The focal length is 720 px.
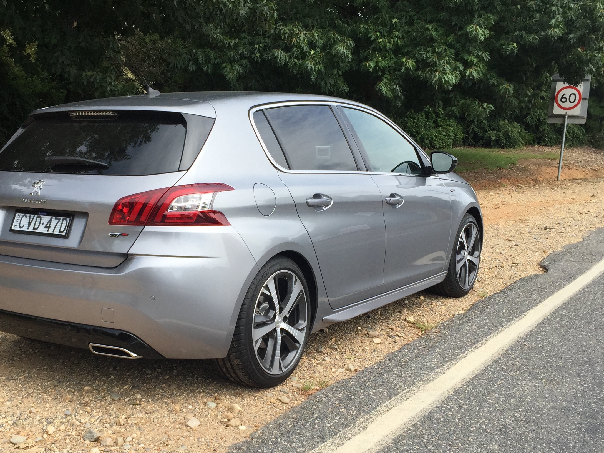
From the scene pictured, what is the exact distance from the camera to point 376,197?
488cm

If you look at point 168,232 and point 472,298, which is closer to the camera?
point 168,232

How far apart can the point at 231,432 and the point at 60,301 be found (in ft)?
3.56

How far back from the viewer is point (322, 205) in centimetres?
433

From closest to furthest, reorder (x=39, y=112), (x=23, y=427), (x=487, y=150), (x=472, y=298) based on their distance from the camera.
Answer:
(x=23, y=427) → (x=39, y=112) → (x=472, y=298) → (x=487, y=150)

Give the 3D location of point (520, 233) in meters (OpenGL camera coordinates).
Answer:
(3.01, -0.09, -10.22)

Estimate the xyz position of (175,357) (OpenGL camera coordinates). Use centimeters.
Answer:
(-65, -67, -365)

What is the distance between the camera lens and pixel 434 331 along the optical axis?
528 cm

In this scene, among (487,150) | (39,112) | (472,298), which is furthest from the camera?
(487,150)

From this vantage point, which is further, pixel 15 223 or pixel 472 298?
pixel 472 298

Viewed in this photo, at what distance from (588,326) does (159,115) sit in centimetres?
358

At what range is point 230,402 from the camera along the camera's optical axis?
3878 millimetres

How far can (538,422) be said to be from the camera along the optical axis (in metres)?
3.74

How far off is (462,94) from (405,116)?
24.6ft

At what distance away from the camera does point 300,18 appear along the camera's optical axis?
15.5 metres

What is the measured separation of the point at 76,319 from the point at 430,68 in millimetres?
12353

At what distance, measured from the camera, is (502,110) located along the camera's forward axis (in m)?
17.4

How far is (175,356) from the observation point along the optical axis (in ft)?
11.9

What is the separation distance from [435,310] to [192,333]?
2.84 m

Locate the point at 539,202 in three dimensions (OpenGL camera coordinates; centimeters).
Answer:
(467, 48, -1456)

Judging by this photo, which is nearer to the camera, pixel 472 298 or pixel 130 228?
pixel 130 228

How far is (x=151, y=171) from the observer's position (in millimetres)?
3602

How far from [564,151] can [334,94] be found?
14.4 metres
